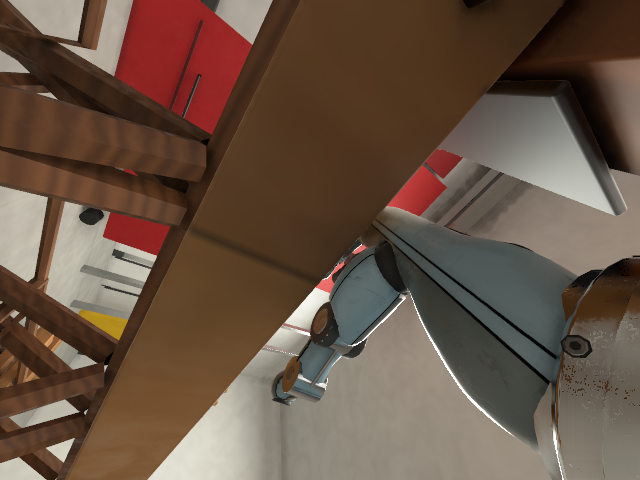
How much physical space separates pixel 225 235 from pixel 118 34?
6.673 ft

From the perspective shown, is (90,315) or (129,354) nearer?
(129,354)

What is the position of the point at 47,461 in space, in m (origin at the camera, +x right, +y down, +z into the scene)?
(-1.771, 1.440, 1.508)

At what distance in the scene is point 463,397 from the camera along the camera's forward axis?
2786 mm

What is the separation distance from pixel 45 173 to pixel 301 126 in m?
0.57

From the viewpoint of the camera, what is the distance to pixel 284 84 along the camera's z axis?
0.08 meters

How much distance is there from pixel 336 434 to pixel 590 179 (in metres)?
5.18

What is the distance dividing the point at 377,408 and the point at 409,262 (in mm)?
4470

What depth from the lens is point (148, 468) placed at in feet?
0.75

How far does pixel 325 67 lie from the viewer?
75 millimetres

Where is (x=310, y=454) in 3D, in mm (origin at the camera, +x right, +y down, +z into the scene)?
(-176, 3973, 4298)

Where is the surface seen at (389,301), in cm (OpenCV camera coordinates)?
(3.1, 2.8, 10.4)

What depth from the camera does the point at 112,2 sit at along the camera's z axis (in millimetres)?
1183

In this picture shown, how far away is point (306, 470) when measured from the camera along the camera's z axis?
13.844 ft

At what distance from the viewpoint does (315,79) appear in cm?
7.6

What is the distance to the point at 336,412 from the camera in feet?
13.83

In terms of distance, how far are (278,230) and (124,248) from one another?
163.04 inches

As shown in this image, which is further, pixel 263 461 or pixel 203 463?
pixel 263 461

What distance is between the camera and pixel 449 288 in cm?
6.5

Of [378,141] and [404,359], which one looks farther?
[404,359]

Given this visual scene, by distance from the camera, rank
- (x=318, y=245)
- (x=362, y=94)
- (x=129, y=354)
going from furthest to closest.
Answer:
(x=129, y=354) > (x=318, y=245) > (x=362, y=94)

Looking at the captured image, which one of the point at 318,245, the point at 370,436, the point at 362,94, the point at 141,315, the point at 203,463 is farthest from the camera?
the point at 203,463

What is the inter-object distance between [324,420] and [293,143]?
17.992ft
